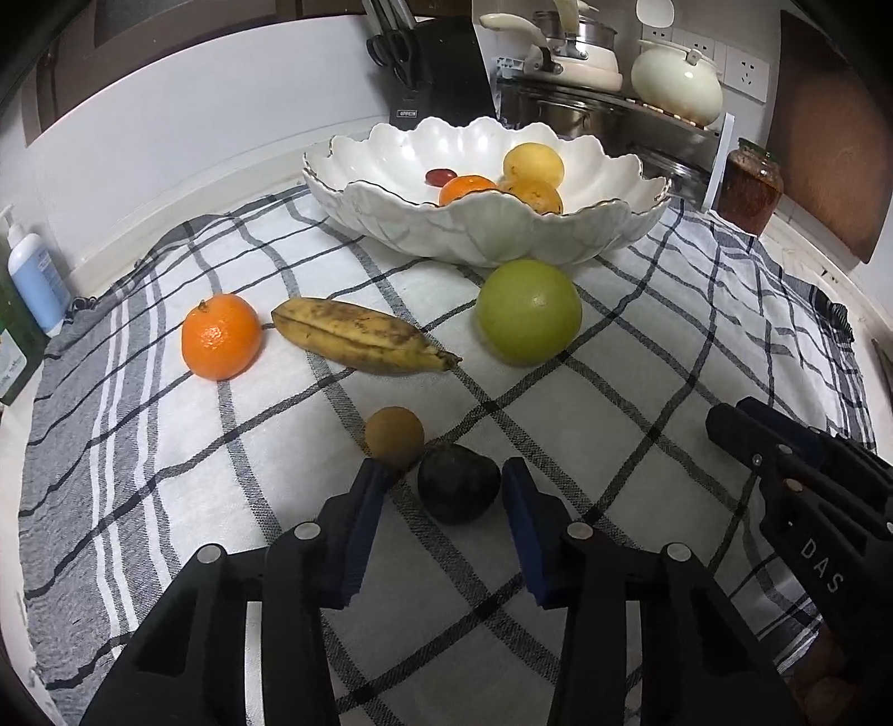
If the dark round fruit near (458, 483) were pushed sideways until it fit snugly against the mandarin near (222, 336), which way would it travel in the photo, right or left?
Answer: Left
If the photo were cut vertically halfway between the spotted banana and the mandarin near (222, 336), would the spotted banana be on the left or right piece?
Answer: Right
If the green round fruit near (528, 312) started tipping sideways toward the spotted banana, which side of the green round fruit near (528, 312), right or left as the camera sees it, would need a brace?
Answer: Left
